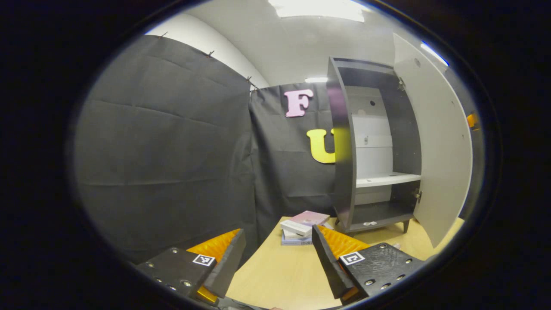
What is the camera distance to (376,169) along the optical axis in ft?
2.159

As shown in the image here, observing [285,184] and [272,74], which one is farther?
[272,74]

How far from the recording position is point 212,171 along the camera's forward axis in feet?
2.693

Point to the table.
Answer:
(267, 275)

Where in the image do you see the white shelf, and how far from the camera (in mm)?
(387, 178), 437 mm

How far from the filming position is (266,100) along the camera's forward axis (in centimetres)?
136.6

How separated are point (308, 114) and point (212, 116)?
0.843 m

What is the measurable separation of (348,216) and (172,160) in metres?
0.860

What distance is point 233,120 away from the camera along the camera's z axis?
3.554 ft

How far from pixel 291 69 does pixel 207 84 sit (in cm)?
258.5

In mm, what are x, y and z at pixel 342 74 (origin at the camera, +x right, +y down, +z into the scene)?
(366, -503, 559)

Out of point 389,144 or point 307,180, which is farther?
point 307,180

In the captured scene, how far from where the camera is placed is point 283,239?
0.552 m

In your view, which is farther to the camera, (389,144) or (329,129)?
(329,129)

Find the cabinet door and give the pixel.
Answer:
(434, 142)

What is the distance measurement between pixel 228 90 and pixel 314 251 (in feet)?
4.630

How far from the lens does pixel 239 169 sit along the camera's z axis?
42.21 inches

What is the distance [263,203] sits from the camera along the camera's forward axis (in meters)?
1.136

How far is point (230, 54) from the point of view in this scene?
1.615m

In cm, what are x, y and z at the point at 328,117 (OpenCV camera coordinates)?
(49.5, -40.7, 116.1)
